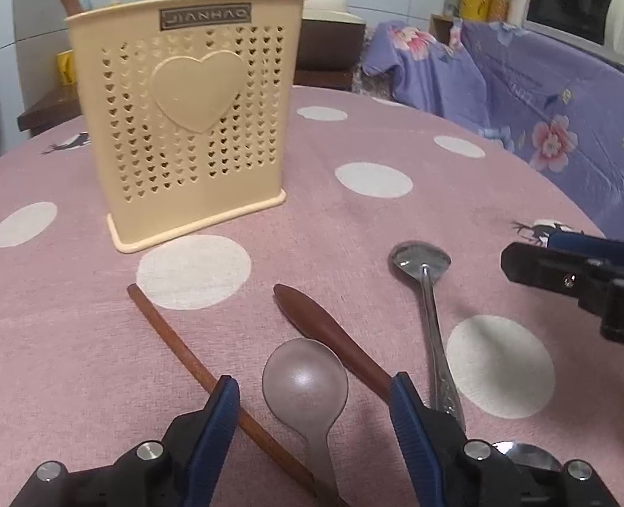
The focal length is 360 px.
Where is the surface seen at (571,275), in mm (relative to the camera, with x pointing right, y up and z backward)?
(102, -6, -116)

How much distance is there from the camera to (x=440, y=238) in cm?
25.7

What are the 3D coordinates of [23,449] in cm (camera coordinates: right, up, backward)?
(-13.5, -8.6, -10.8)

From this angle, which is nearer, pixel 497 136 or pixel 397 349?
pixel 397 349

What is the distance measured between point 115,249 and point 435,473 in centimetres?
23.2

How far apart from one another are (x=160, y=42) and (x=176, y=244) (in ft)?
0.43

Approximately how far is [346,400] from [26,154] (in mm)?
504

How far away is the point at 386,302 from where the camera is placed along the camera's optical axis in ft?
0.66

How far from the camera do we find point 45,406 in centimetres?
12.8

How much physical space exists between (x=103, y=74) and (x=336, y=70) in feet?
2.37

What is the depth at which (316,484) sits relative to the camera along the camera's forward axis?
11.9 centimetres

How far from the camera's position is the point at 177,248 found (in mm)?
226

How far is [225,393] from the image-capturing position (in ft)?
0.33

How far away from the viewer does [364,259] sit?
9.06 inches

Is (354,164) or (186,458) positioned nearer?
(186,458)

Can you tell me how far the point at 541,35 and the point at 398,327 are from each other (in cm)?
105.0

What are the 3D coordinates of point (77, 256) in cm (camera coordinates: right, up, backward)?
(-16.2, 0.2, -21.4)

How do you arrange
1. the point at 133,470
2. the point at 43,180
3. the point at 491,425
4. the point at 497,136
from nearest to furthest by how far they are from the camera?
the point at 133,470 < the point at 491,425 < the point at 43,180 < the point at 497,136

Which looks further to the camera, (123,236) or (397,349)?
(123,236)

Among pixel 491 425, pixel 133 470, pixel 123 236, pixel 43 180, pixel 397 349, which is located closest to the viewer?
pixel 133 470

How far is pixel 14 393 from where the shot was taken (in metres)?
0.13

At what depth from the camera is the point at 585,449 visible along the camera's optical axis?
125mm

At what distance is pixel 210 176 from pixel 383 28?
82.1 cm
